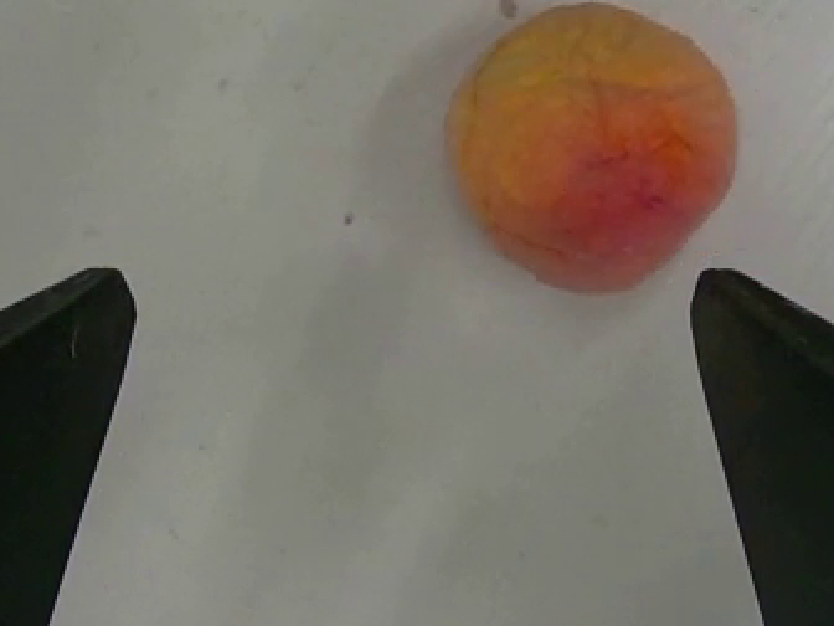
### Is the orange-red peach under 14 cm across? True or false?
true

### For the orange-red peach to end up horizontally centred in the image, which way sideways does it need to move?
left

